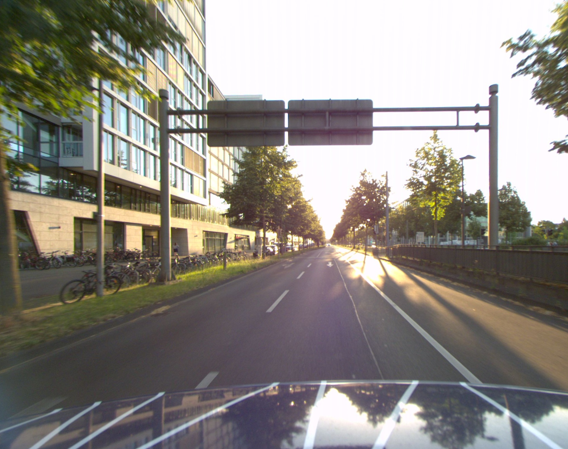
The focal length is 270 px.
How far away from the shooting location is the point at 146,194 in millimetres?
32683

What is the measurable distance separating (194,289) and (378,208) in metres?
25.1

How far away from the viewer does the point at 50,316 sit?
7045mm

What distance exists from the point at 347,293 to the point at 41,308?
30.0 ft

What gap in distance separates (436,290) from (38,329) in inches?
395

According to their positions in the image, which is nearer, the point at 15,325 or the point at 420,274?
the point at 15,325

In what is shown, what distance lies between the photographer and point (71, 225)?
888 inches

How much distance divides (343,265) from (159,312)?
529 inches

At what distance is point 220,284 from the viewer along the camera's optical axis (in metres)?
11.7

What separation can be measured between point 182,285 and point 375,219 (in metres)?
26.9

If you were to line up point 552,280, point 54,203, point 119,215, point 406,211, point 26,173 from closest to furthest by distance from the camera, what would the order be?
point 552,280
point 26,173
point 54,203
point 119,215
point 406,211

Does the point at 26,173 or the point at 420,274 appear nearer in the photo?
the point at 26,173

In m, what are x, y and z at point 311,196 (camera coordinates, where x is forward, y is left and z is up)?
(43.76, -4.86, 4.36)

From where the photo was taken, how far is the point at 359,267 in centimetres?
1703

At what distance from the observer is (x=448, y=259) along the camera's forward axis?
430 inches

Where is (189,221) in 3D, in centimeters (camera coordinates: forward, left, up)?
(3907, 1227, 31)

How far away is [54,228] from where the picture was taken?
70.0ft

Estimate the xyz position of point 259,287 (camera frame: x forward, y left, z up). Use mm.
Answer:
(10847, 865, -2538)

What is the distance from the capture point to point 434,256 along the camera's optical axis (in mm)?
12578

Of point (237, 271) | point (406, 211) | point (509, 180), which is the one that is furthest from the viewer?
point (406, 211)

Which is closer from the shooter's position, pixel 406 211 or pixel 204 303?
pixel 204 303

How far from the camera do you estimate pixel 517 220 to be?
3607 centimetres

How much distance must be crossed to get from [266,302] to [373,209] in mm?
25661
